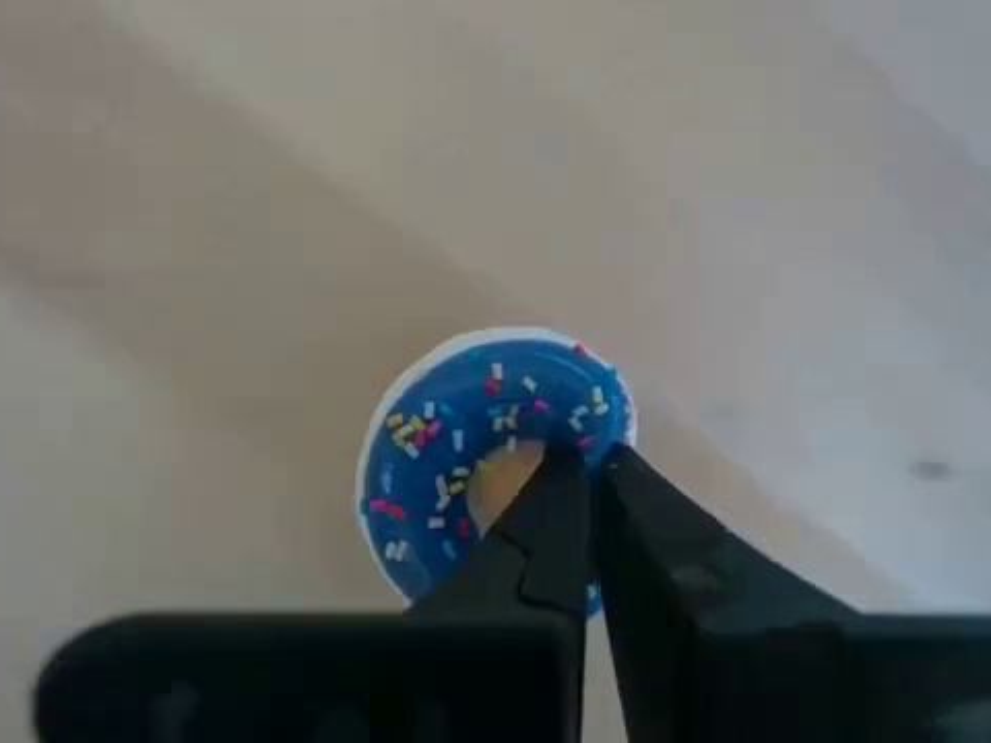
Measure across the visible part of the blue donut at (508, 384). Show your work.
True size ≈ 4.5 cm
Opposite edges: (361, 522), (591, 353)
Size in the image = sqrt((591 - 361)^2 + (522 - 353)^2) = 285 px
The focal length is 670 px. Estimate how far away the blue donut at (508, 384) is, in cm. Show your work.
Depth = focal length * true size / size in the image = 670 * 4.5 / 285 = 10.6 cm
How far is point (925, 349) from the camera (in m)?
0.147
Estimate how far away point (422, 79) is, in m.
0.122
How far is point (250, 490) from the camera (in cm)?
11.4
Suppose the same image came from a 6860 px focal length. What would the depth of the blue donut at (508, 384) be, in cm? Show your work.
Depth = focal length * true size / size in the image = 6860 * 4.5 / 285 = 108.3 cm
